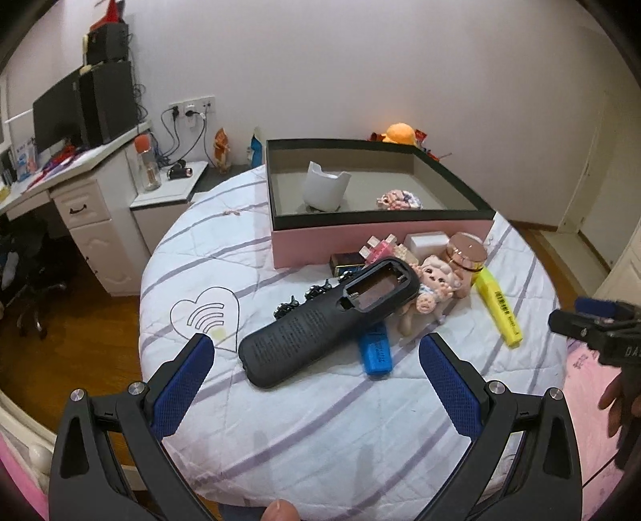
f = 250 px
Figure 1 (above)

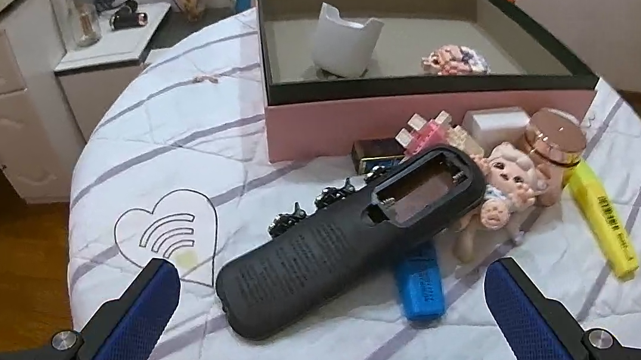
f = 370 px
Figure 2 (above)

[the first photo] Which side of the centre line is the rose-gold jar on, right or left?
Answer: right
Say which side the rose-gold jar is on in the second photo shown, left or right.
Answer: right
